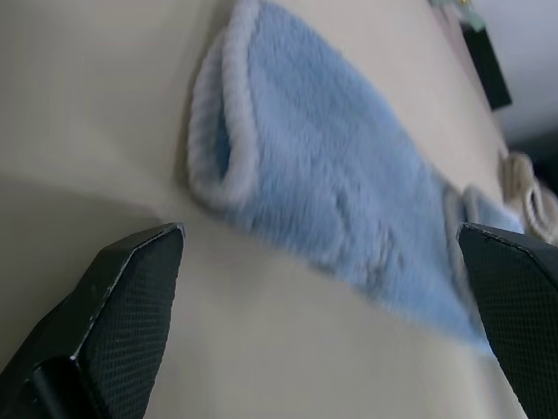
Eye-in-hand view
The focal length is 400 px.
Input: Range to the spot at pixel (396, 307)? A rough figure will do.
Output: 175 millimetres
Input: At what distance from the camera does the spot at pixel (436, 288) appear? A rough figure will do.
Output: 195 millimetres
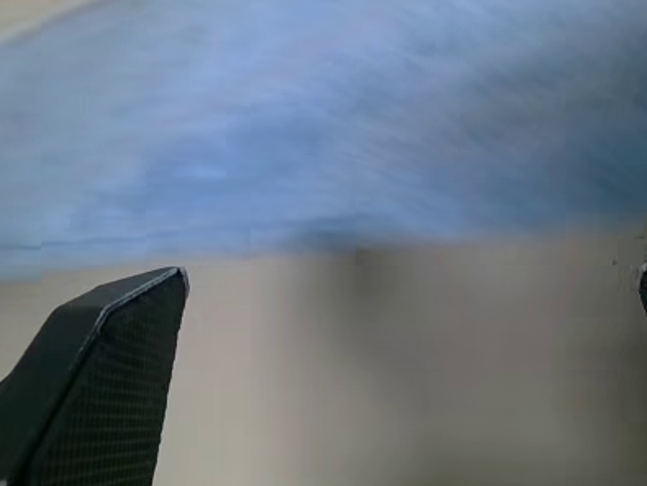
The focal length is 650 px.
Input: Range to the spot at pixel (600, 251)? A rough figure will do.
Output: 102 millimetres
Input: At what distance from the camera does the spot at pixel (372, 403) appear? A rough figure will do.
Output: 114 millimetres
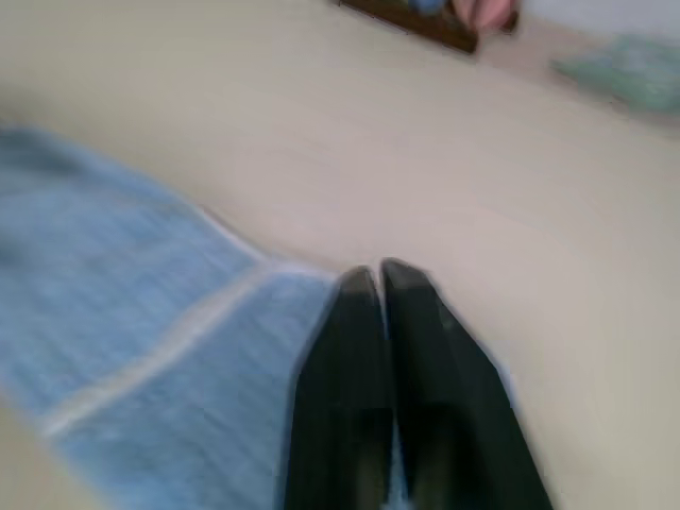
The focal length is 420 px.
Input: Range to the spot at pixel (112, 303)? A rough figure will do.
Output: 184 millimetres
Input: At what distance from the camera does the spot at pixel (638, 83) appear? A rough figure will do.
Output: 377 millimetres
